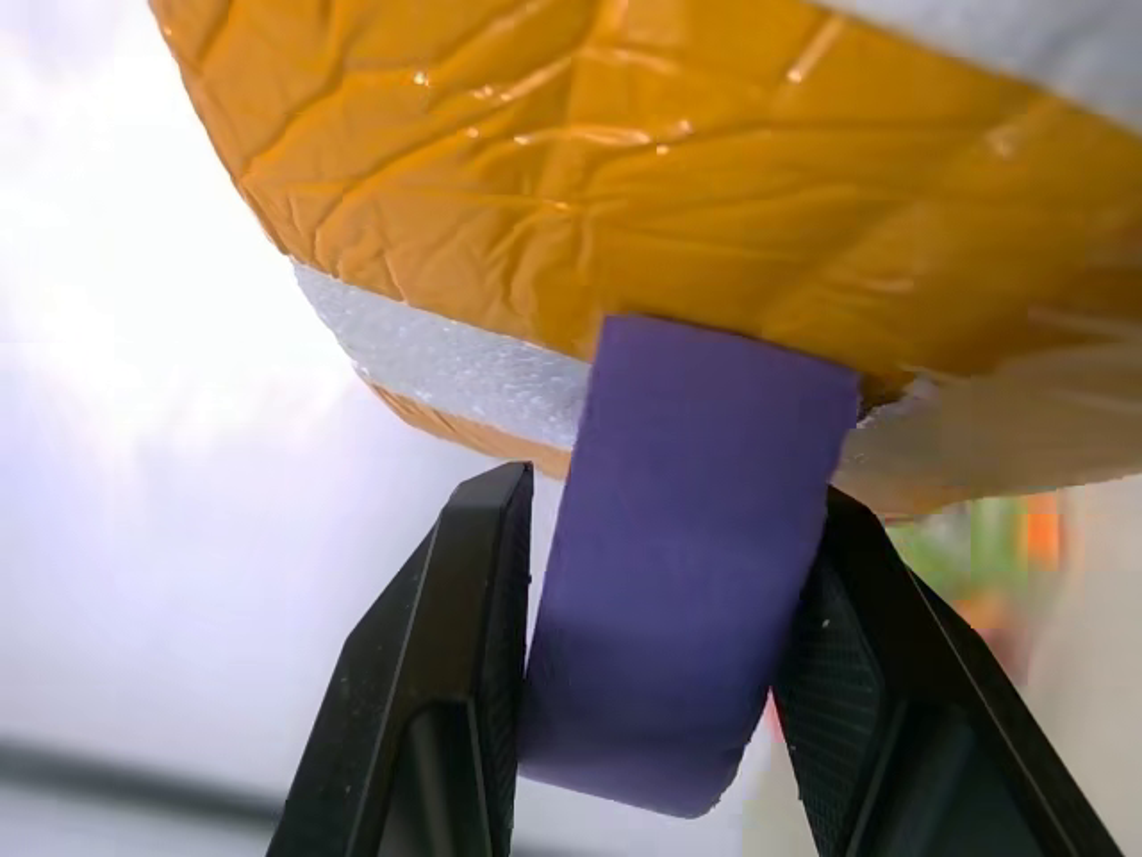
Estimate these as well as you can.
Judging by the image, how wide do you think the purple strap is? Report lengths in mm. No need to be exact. 26 millimeters
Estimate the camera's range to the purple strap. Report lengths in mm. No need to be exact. 72 millimeters
